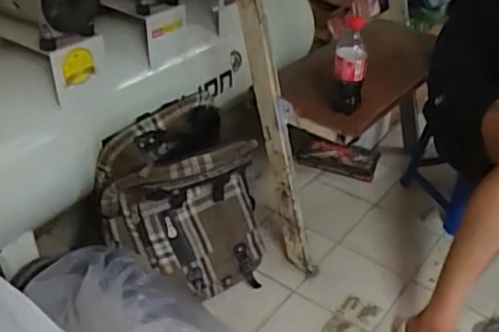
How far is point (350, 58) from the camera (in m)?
1.128
